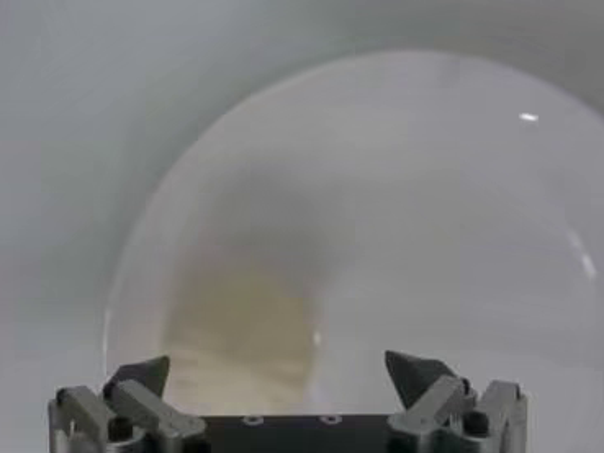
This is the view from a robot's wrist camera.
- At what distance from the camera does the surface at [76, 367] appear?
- 283 millimetres.
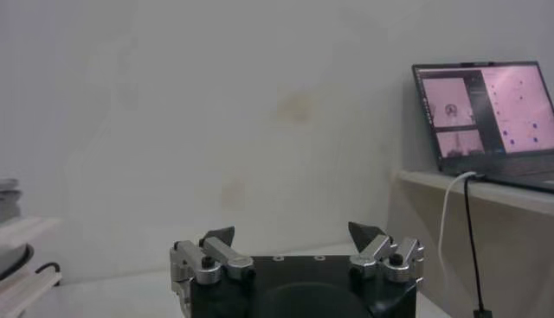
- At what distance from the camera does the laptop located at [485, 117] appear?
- 657 millimetres.
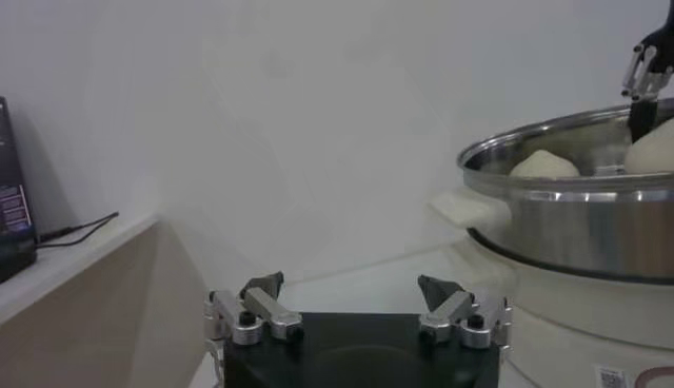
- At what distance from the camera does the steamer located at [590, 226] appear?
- 236 millimetres.
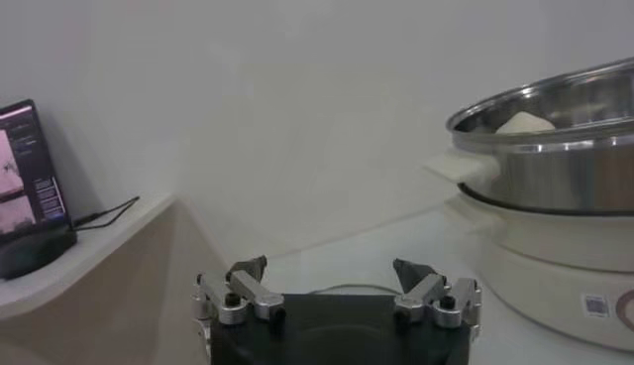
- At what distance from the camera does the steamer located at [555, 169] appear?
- 263 millimetres.
